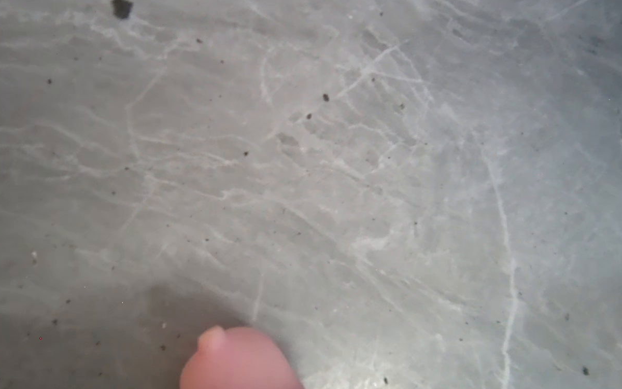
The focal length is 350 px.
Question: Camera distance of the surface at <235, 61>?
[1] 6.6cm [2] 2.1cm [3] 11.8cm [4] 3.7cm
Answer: [3]

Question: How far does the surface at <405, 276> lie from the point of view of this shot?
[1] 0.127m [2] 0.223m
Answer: [1]

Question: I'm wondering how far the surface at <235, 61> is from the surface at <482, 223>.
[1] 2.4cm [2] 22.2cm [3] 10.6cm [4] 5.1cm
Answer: [3]

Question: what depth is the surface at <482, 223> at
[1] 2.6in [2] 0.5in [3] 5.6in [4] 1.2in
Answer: [3]

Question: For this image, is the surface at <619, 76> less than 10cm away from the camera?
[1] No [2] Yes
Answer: [1]

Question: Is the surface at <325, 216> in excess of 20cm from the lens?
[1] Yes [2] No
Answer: [2]

